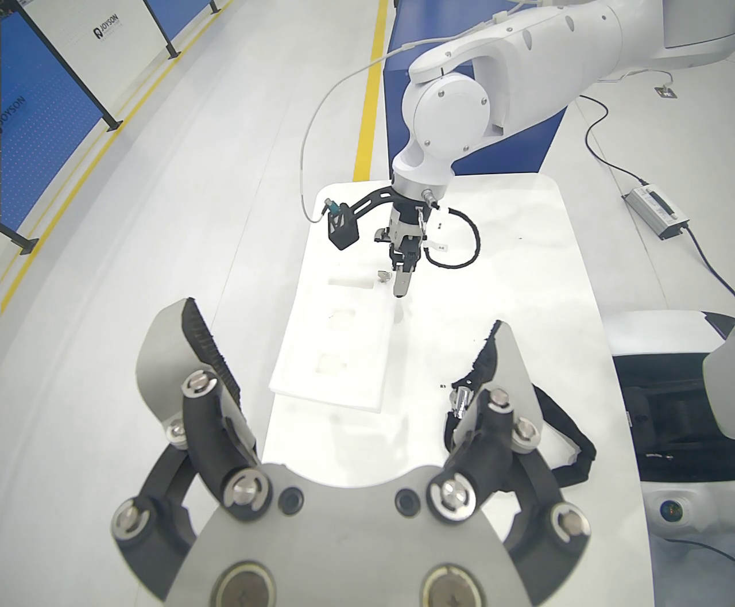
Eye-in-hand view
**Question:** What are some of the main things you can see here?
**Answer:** robot arm, gripper, white table, white tray, black strap, cables

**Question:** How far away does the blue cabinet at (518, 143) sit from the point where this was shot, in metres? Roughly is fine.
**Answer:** 0.7

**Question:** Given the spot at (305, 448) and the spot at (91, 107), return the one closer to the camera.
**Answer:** spot at (305, 448)

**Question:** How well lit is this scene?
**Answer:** The scene is brightly lit, with the white table and floor looking very pale.

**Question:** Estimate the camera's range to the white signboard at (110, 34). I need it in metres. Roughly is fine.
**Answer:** 2.3

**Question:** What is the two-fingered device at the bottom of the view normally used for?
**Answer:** gripping and picking up objects

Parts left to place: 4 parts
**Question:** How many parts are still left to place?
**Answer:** 4 parts

